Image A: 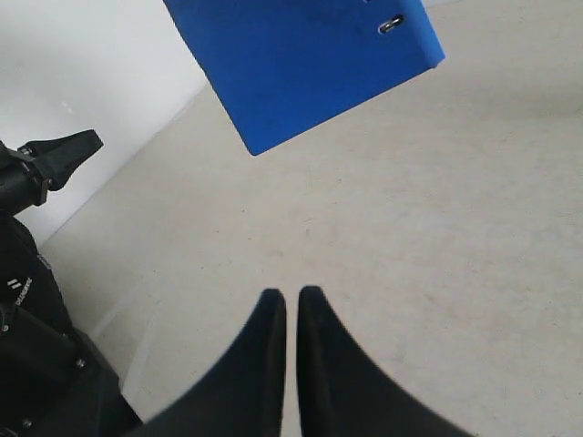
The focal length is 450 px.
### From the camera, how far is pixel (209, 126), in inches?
Around 35.6 inches.

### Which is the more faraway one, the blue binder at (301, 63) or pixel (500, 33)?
Pixel (500, 33).

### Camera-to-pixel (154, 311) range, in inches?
Around 21.7 inches.

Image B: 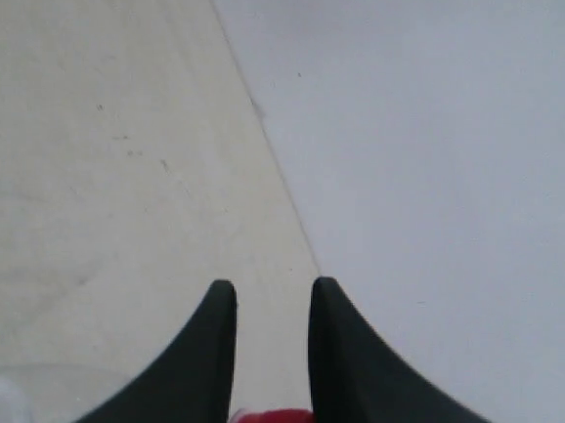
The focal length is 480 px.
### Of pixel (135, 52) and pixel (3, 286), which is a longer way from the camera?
Pixel (135, 52).

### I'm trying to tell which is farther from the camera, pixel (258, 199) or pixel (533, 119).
Pixel (258, 199).

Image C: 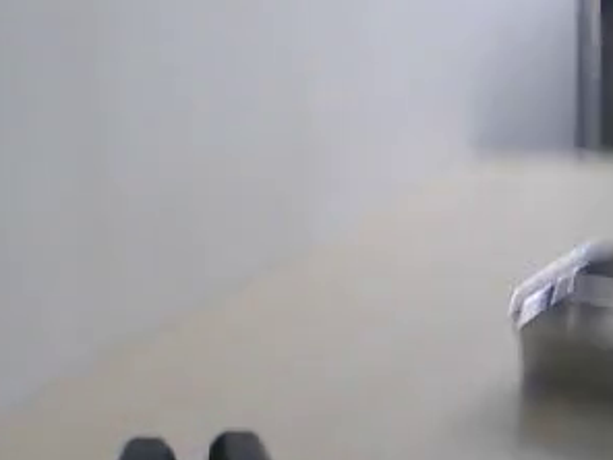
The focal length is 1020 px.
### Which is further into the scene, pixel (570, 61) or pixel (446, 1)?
Pixel (570, 61).

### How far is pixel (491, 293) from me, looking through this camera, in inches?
Around 43.9 inches.

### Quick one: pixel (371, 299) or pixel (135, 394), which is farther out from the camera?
Pixel (371, 299).

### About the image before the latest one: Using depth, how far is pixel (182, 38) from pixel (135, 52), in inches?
Around 2.0 inches.

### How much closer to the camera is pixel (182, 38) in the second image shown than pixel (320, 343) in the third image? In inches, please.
24.0 inches.

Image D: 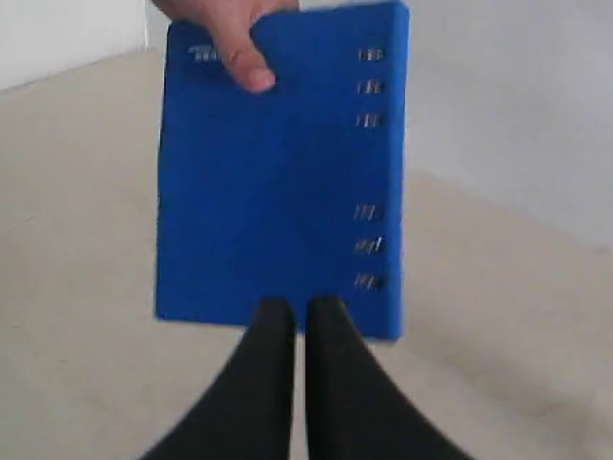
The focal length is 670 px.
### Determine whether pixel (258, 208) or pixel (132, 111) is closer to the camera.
Pixel (258, 208).

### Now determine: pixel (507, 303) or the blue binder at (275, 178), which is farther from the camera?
Pixel (507, 303).

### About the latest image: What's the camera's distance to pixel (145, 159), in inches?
Around 35.2 inches.

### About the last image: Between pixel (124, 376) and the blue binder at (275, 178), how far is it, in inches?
Around 13.6 inches.

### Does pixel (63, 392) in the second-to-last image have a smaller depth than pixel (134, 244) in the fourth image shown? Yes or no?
No.

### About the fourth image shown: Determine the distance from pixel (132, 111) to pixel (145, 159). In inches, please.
Around 5.7 inches.

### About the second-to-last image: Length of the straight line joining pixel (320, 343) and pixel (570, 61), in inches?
Around 49.9 inches.

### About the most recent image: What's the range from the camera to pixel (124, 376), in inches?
Around 24.0 inches.

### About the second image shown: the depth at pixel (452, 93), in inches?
Around 13.1 inches.

